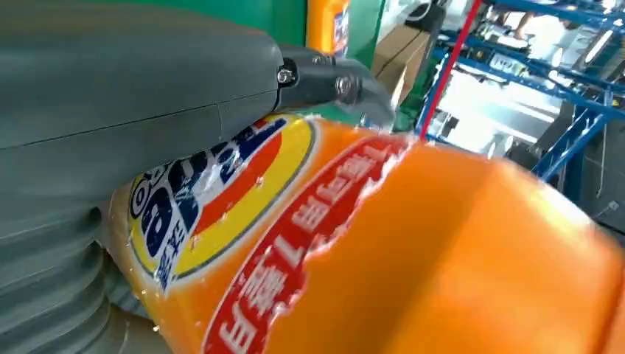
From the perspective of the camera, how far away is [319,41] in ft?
1.757

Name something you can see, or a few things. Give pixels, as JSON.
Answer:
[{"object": "bottle", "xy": [413, 251]}]

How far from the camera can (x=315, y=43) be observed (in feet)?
1.787
